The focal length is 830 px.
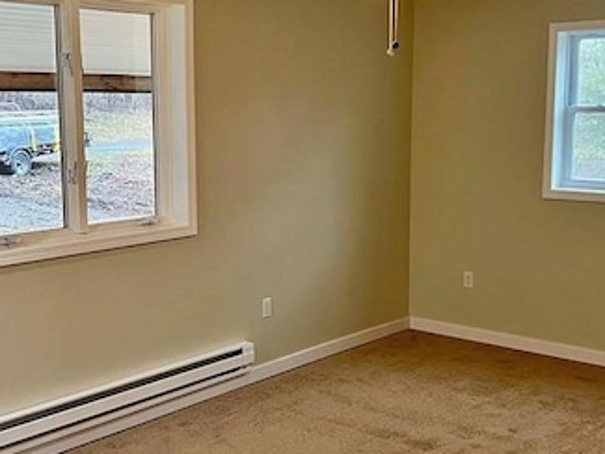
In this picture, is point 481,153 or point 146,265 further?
point 481,153

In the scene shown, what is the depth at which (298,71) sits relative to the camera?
4810mm

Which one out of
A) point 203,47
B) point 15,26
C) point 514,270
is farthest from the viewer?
point 514,270

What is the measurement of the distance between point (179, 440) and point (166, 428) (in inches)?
6.6

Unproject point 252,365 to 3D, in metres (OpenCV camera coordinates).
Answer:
(-0.29, 0.79, 4.73)

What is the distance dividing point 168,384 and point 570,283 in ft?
8.59

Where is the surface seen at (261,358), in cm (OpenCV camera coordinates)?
(-24, 76, 481)

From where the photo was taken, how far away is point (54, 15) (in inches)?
147

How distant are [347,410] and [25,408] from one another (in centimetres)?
163

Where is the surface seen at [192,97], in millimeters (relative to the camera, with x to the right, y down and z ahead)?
(-565, -664, 4219)

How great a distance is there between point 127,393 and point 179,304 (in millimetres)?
562

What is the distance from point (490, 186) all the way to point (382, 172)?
2.34 ft

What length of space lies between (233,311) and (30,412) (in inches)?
52.7

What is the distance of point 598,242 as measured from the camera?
16.7 feet

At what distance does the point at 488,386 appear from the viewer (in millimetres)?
4740

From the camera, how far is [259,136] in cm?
463

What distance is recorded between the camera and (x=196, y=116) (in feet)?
14.0

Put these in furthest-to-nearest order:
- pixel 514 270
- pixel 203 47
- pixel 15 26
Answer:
1. pixel 514 270
2. pixel 203 47
3. pixel 15 26

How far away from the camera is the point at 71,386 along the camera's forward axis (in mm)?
3844

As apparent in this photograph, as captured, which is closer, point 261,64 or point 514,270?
point 261,64

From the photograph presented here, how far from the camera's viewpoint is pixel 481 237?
18.3 ft

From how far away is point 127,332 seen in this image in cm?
408

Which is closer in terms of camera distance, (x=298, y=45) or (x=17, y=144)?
(x=17, y=144)
